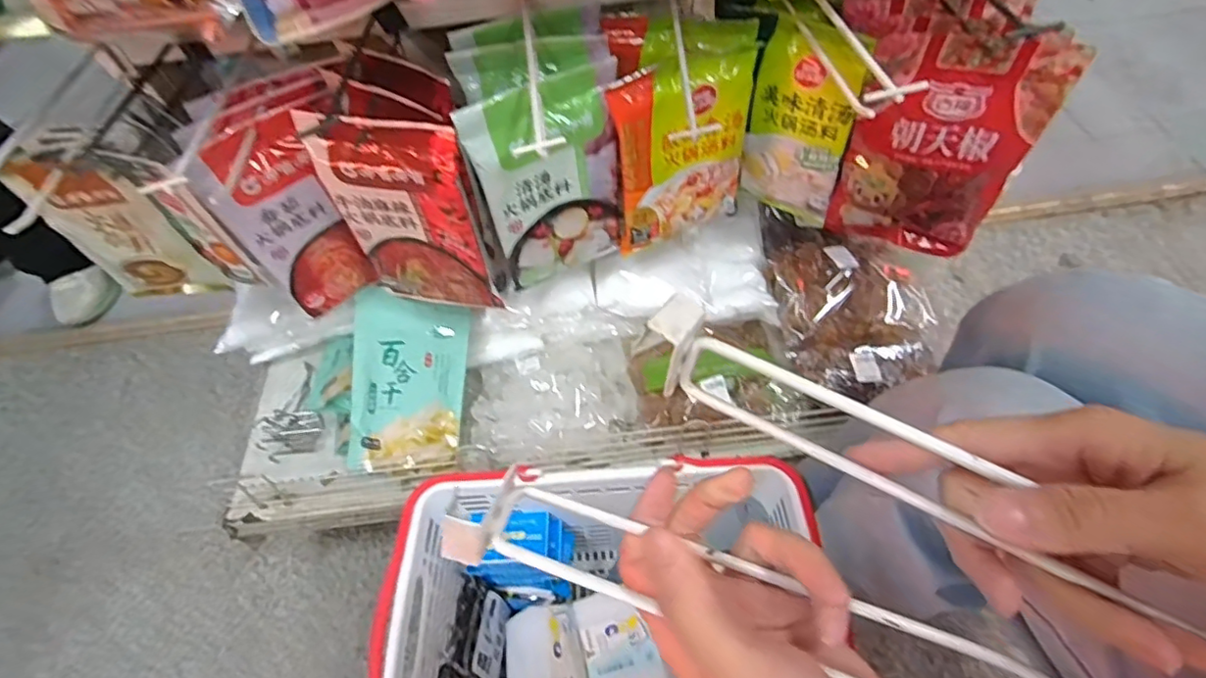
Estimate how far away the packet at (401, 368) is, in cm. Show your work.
Edges: (380, 286), (369, 471)
Physical span ≈ 23.0 cm
Span in pixels = √((380 - 369)² + (471 - 286)²) = 185 px
Focal length ≈ 580 px
Distance from the camera = focal length · physical span / span in pixels = 580 · 23.0 / 185 = 72.1 cm
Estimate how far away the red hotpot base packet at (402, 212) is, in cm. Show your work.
Edges: (302, 136), (502, 305)
Physical span ≈ 26.5 cm
Span in pixels = √((502 - 302)² + (305 - 136)²) = 262 px
Distance from the camera = focal length · physical span / span in pixels = 580 · 26.5 / 262 = 58.7 cm
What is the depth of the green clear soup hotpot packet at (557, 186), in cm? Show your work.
Edges: (540, 79), (540, 280)
Physical span ≈ 20.8 cm
Span in pixels = 280 - 79 = 201 px
Distance from the camera = focal length · physical span / span in pixels = 580 · 20.8 / 201 = 60.0 cm
